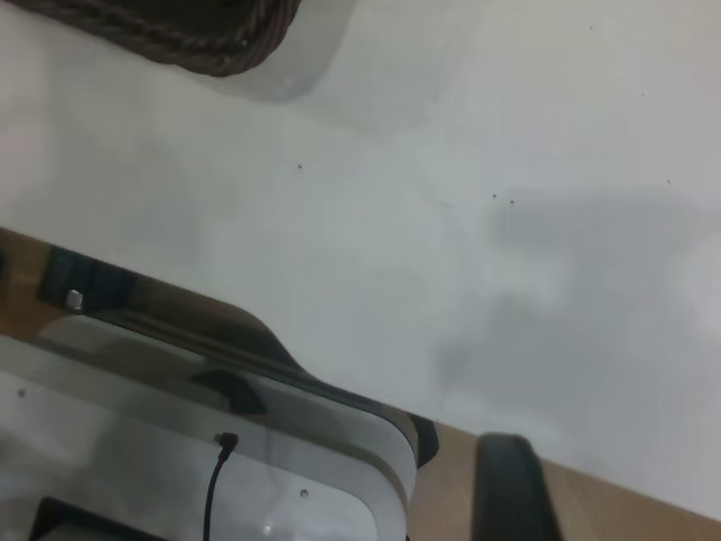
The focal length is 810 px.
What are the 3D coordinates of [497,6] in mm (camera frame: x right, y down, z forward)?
(72, -139, 435)

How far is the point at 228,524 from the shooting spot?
0.814 m

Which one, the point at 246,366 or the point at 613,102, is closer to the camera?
the point at 613,102

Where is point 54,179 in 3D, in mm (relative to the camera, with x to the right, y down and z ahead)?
(-178, -53, 473)

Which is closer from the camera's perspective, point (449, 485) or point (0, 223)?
point (0, 223)

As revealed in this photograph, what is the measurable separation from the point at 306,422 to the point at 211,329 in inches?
12.70

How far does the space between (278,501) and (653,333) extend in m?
0.484

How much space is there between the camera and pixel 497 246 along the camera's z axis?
443 mm

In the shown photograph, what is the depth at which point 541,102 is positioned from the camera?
1.429 feet

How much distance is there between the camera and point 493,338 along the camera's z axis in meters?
0.447

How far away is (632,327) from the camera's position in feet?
1.436

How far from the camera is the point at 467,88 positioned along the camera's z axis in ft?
1.442

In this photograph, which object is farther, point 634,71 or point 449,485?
point 449,485

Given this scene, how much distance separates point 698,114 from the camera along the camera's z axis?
42.6 centimetres

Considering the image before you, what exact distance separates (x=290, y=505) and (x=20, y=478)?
28.1cm

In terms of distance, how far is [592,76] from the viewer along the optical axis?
0.431 metres

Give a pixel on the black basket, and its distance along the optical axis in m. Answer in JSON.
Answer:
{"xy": [179, 24], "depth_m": 0.362}

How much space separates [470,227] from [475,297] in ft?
0.125
